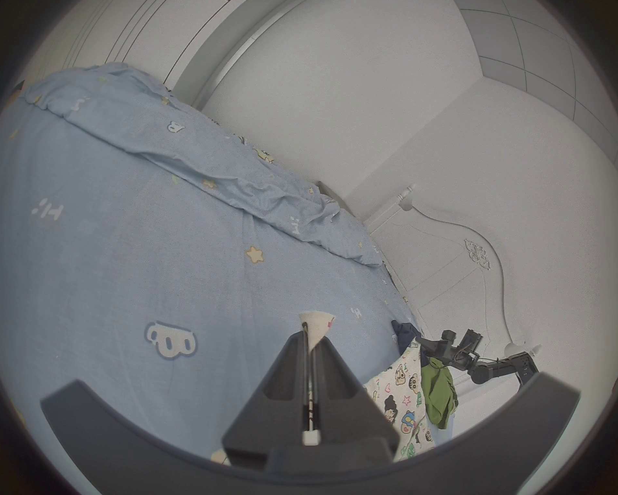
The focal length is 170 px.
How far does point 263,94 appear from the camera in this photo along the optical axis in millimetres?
899

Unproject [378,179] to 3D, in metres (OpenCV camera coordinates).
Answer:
(0.679, -0.656, 1.498)

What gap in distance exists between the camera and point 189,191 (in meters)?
0.27

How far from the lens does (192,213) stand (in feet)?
0.80

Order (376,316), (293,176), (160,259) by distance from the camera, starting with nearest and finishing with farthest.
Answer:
(160,259)
(376,316)
(293,176)

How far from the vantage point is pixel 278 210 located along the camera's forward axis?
0.41 meters

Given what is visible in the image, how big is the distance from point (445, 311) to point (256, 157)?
4.138 ft

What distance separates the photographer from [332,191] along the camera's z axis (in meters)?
1.63

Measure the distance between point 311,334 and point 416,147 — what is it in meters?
1.85

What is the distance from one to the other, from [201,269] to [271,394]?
0.20m

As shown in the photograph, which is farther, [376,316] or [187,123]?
[376,316]

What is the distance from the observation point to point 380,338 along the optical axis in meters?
0.44

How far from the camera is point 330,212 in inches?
25.23

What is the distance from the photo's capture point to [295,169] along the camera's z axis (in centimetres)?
139.8

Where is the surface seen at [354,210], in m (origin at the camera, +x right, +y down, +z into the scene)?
(0.449, -0.362, 1.606)

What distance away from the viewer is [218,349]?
6.08 inches

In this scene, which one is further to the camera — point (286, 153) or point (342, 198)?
point (342, 198)

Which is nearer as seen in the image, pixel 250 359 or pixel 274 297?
pixel 250 359

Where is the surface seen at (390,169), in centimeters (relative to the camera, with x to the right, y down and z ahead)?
(78.1, -74.9, 143.4)

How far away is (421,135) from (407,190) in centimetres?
70.7

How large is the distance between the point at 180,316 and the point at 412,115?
2019mm

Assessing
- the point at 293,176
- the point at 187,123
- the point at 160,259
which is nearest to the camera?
the point at 160,259

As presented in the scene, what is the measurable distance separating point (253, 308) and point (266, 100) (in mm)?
1350
